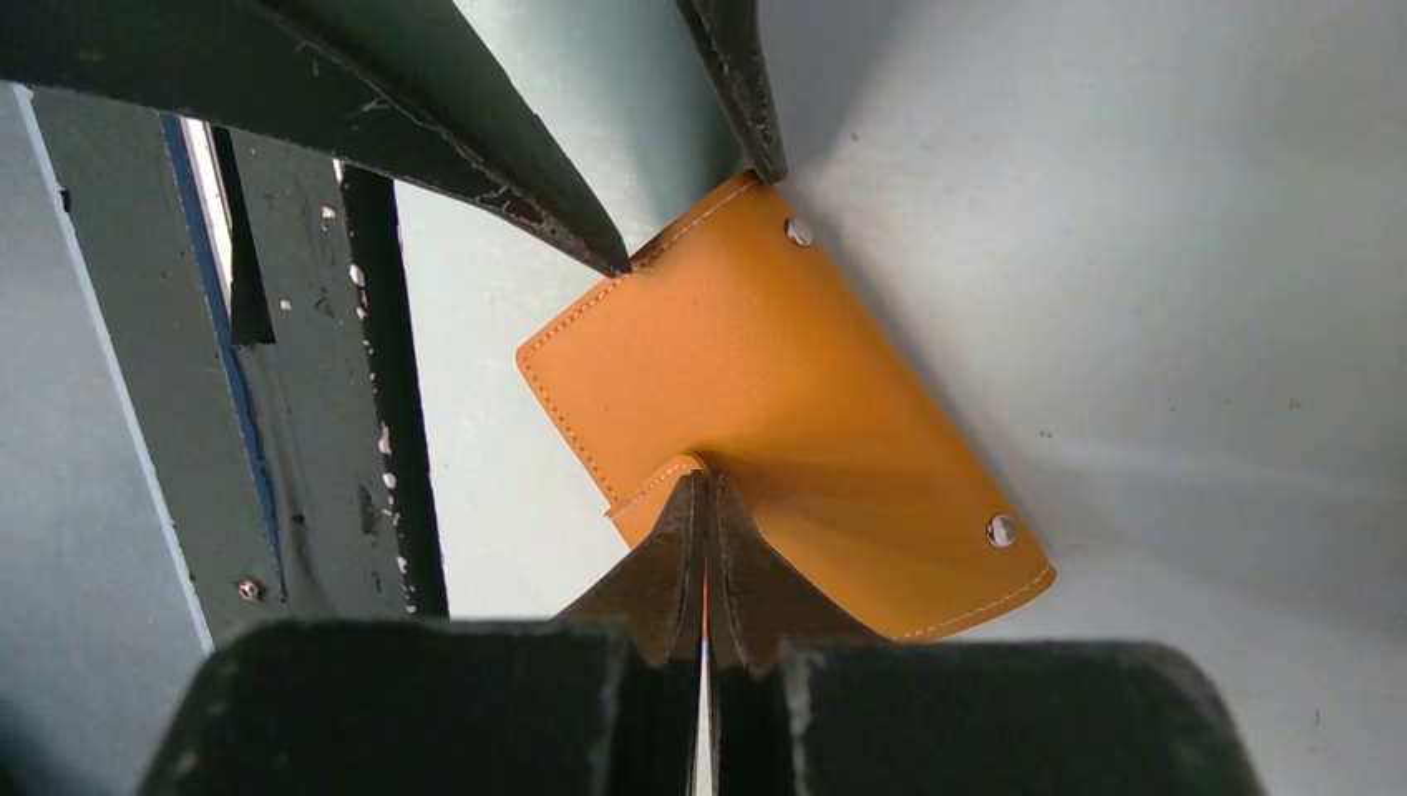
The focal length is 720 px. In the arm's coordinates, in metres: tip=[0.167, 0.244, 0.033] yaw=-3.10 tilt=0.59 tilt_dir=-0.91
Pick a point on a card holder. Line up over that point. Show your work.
Card holder: pixel (720, 364)
Where the gripper would land: (739, 429)
Gap right in the image ~ 0.001 m
Gap up in the image ~ 0.022 m
Image right, in the arm's axes = (cos(yaw), sin(yaw)) = (cos(-3.10), sin(-3.10)) = (-0.999, -0.042)
Image up, in the arm's axes = (-sin(yaw), cos(yaw)) = (0.042, -0.999)
Move = gap right * image right + gap up * image up = 0.001 * (-0.999, -0.042) + 0.022 * (0.042, -0.999) = (0.000, -0.022) m
Target = tip + move = (0.167, 0.244) + (0.000, -0.022) = (0.167, 0.222) m
Length of the move = sqrt(0.000**2 + (-0.022)**2) = 0.022 m
Lined up before moving (within 0.02 m)? 0.022 >= 0.02, so no
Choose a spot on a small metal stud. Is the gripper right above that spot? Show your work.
Small metal stud: pixel (1004, 529)
Where the gripper would land: (739, 429)
Gap right in the image ~ 0.061 m
Gap up in the image ~ -0.007 m
Image right, in the arm's axes = (cos(yaw), sin(yaw)) = (cos(-3.10), sin(-3.10)) = (-0.999, -0.042)
Image up, in the arm's axes = (-sin(yaw), cos(yaw)) = (0.042, -0.999)
Move = gap right * image right + gap up * image up = 0.061 * (-0.999, -0.042) + (-0.007) * (0.042, -0.999) = (-0.061, 0.004) m
Target = tip + move = (0.167, 0.244) + (-0.061, 0.004) = (0.106, 0.248) m
Length of the move = sqrt((-0.061)**2 + 0.004**2) = 0.061 m
Lined up (within 0.02 m)? 0.061 >= 0.02, so no
